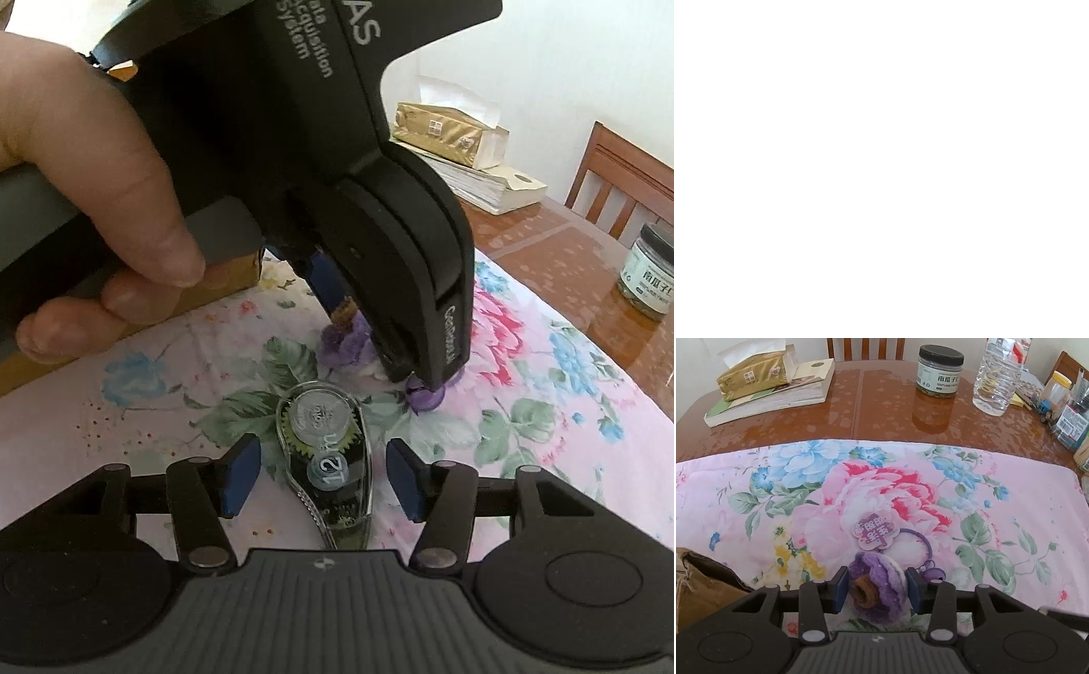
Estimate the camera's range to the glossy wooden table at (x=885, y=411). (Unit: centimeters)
about 28.8 cm
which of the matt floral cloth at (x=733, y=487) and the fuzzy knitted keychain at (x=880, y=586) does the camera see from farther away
the matt floral cloth
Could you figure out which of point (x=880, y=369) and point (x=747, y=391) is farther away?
point (x=880, y=369)
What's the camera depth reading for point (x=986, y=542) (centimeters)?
about 18.2 cm
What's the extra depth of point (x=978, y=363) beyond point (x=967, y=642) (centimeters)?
about 86.3 cm
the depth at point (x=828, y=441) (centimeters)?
about 24.1 cm
